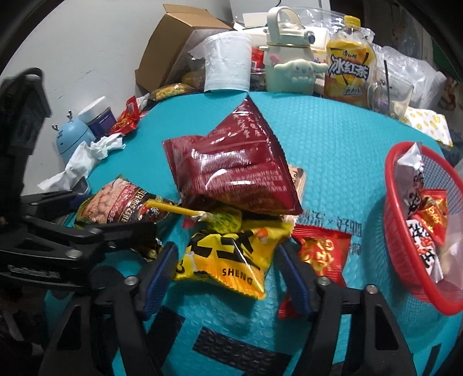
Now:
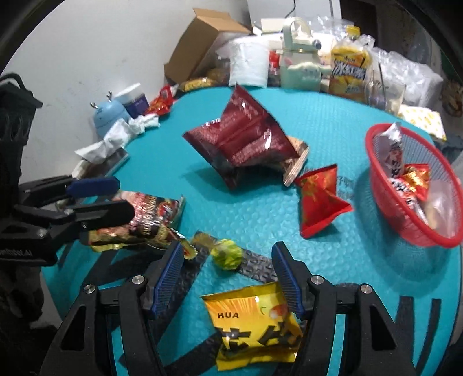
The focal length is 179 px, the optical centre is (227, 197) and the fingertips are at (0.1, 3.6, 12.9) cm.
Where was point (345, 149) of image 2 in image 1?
[351, 174]
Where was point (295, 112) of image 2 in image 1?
[286, 121]
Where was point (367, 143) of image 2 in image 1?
[387, 173]
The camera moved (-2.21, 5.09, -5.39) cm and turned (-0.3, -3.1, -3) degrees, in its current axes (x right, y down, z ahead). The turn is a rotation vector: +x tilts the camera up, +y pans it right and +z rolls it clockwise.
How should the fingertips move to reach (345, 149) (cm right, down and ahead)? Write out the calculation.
Match in image 1: (351, 174)
Lens distortion: too large to triangulate
Depth ~ 20.8 cm
Right of the camera ~ 16.9 cm
Down from the camera ~ -6.9 cm
Offset = (right, down, depth) - fingertips = (16.9, -6.9, 20.8) - (0.1, 3.6, 12.9) = (16.8, -10.5, 7.9) cm
Between the fingers? no
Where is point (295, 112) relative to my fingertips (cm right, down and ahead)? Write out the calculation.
Match in image 1: (286, 121)
Lens distortion: too large to triangulate
Depth ~ 27.1 cm
Right of the camera ~ 11.9 cm
Down from the camera ~ -15.0 cm
Offset = (right, down, depth) - fingertips = (11.9, -15.0, 27.1) - (0.1, 3.6, 12.9) = (11.8, -18.6, 14.2) cm
Between the fingers? no
